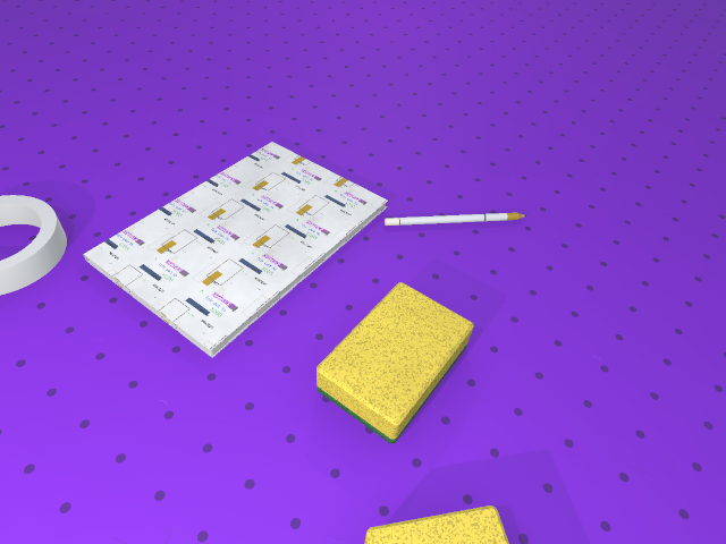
**Looking at this photo, what's the depth of the pen seen at (452, 219)? Use millimetres. Tell me briefly.**
Somewhere near 495 millimetres.

**Looking at this photo, what's the depth of the sponge seen at (394, 360)? Use millimetres. Tell me briefly.**
Somewhere near 352 millimetres.

**Looking at this photo, what's the depth of the book seen at (236, 244)? Use millimetres. Tell me briefly.**
Somewhere near 450 millimetres.

**Looking at this photo, what's the depth of the spot at (209, 251)? Use millimetres. Tell me briefly.**
Somewhere near 442 millimetres.

**Looking at this photo, what's the depth of the spot at (449, 362)? Use millimetres. Tell me briefly.**
Somewhere near 367 millimetres.

